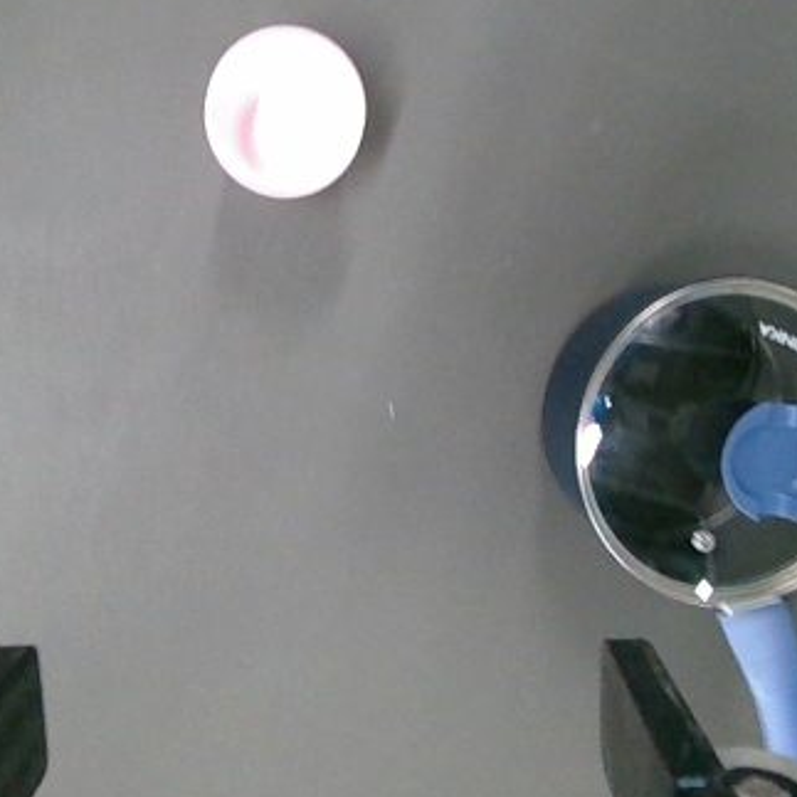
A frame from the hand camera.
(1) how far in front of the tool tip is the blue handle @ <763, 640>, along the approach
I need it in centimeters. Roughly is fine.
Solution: About 33 cm, forward only.
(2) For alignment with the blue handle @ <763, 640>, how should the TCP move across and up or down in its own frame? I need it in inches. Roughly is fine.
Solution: Move the gripper 8 in right and 5 in down.
